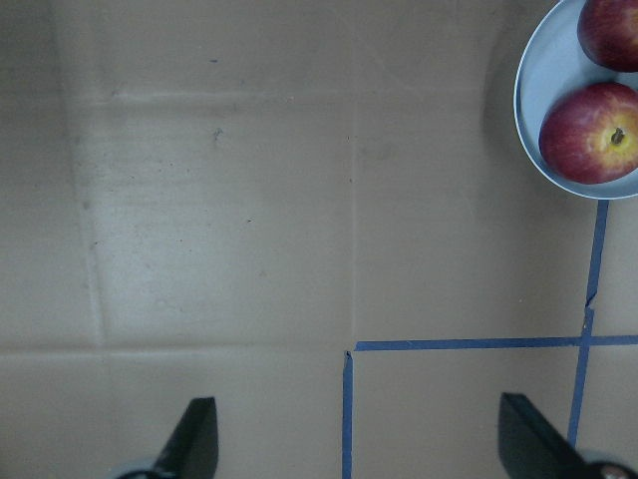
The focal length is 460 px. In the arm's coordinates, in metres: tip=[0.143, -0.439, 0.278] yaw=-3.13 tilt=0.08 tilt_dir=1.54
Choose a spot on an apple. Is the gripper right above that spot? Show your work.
Apple: at (588, 139)
Going straight down, the gripper lands at: (335, 251)
Gap right in the picture ~ 0.191 m
Gap up in the picture ~ 0.097 m
Picture right, in the arm's axes = (cos(yaw), sin(yaw)) = (cos(-3.13), sin(-3.13)) = (-1.000, -0.012)
Picture up, in the arm's axes = (-sin(yaw), cos(yaw)) = (0.012, -1.000)
Move = gap right * picture right + gap up * picture up = 0.191 * (-1.000, -0.012) + 0.097 * (0.012, -1.000) = (-0.190, -0.099) m
Target = tip + move = (0.143, -0.439) + (-0.190, -0.099) = (-0.047, -0.538) m
Length of the move = sqrt((-0.190)**2 + (-0.099)**2) = 0.214 m
Lined up (within 0.02 m)? 0.214 >= 0.02, so no
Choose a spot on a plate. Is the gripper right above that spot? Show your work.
Plate: at (554, 67)
Going straight down, the gripper lands at: (335, 251)
Gap right in the picture ~ 0.189 m
Gap up in the picture ~ 0.159 m
Picture right, in the arm's axes = (cos(yaw), sin(yaw)) = (cos(-3.13), sin(-3.13)) = (-1.000, -0.012)
Picture up, in the arm's axes = (-sin(yaw), cos(yaw)) = (0.012, -1.000)
Move = gap right * picture right + gap up * picture up = 0.189 * (-1.000, -0.012) + 0.159 * (0.012, -1.000) = (-0.187, -0.161) m
Target = tip + move = (0.143, -0.439) + (-0.187, -0.161) = (-0.044, -0.600) m
Length of the move = sqrt((-0.187)**2 + (-0.161)**2) = 0.247 m
Lined up (within 0.02 m)? 0.247 >= 0.02, so no
